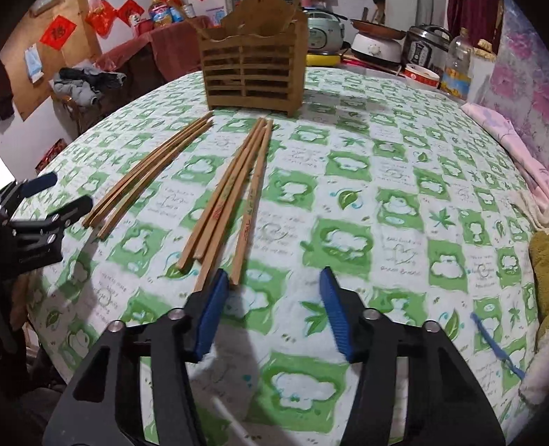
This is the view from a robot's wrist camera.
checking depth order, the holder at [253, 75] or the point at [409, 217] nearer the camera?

the point at [409, 217]

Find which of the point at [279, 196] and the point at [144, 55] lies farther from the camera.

the point at [144, 55]

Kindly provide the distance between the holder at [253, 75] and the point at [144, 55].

180.2cm

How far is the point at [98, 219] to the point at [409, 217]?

28.0cm

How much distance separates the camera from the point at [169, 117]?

29.3cm

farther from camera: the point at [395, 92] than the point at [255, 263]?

yes

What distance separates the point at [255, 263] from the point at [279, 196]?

6.1cm

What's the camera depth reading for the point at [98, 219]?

15.5cm

